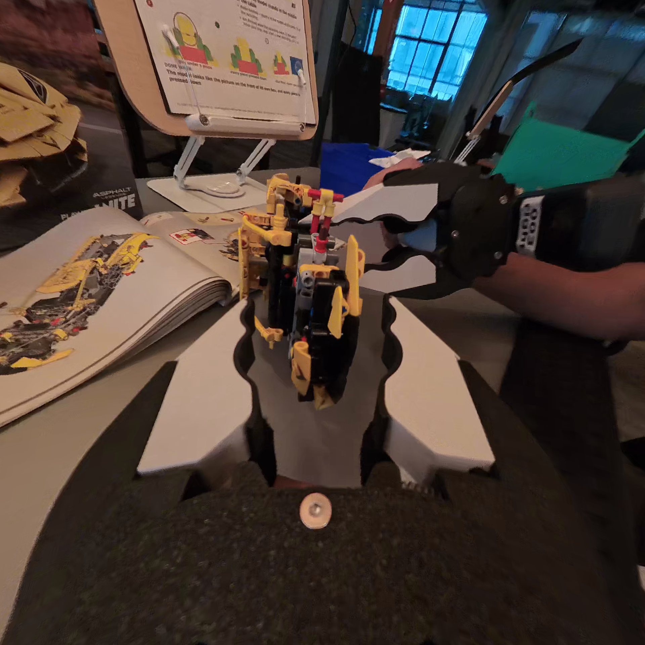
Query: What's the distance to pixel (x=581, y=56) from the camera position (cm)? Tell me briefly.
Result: Somewhere near 456.4 cm.
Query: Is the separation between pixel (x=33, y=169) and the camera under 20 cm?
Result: No.
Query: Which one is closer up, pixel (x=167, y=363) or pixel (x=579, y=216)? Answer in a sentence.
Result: I'd say pixel (x=167, y=363).
